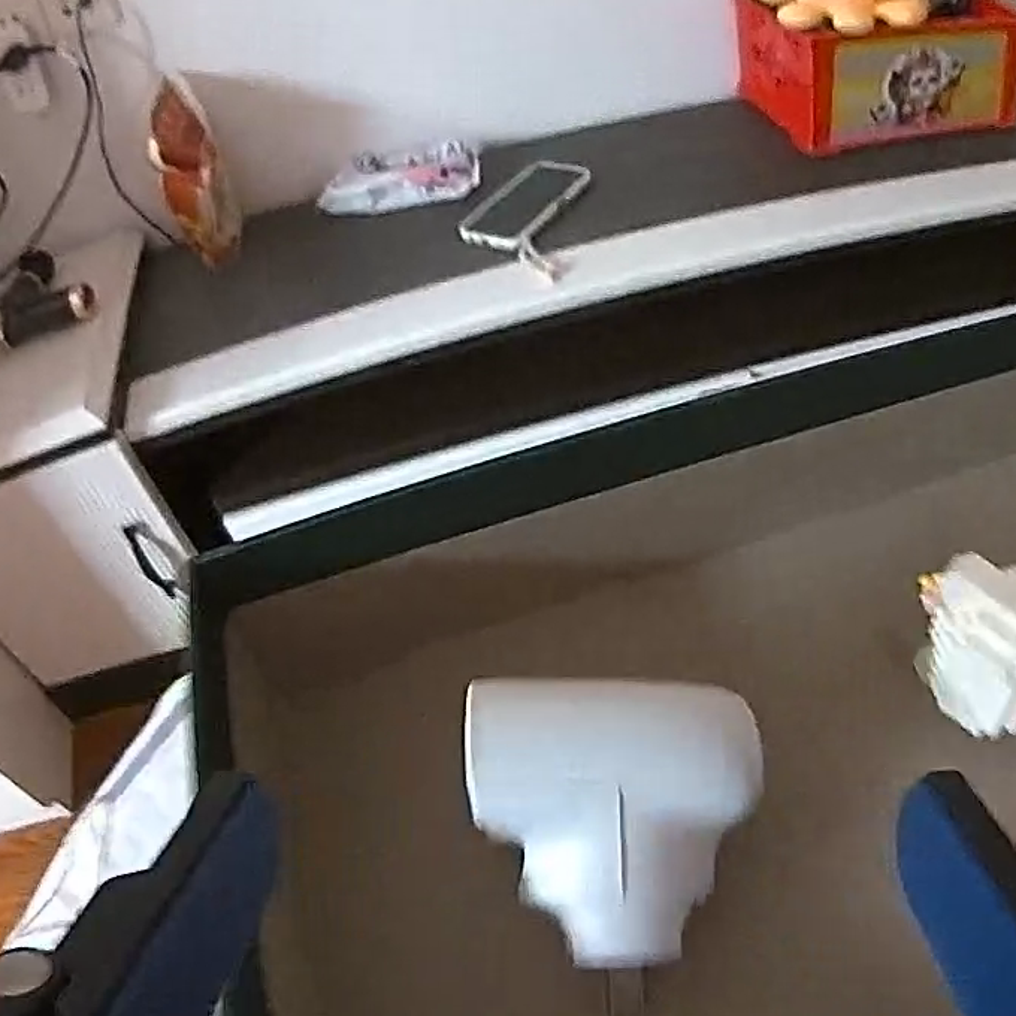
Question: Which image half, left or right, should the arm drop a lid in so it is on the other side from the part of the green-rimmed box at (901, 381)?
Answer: Left

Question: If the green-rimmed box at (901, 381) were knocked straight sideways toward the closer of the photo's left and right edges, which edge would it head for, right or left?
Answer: Right

